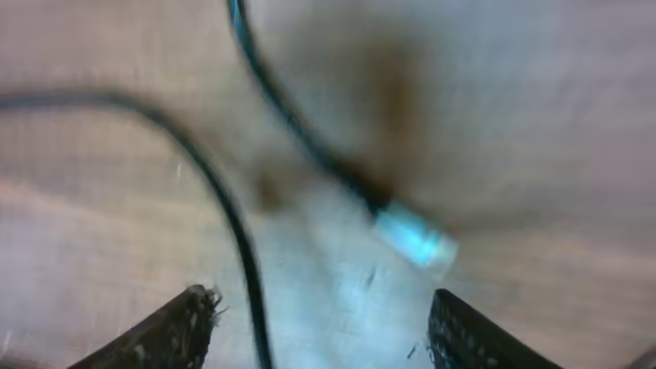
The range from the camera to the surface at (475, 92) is 10 centimeters.
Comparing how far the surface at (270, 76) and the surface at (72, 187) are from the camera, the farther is the surface at (72, 187).
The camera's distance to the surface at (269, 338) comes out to 14 centimeters.
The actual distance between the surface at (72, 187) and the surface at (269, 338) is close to 10 centimeters.
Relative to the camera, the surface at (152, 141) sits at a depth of 12 centimeters.
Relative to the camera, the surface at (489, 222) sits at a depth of 11 centimeters.
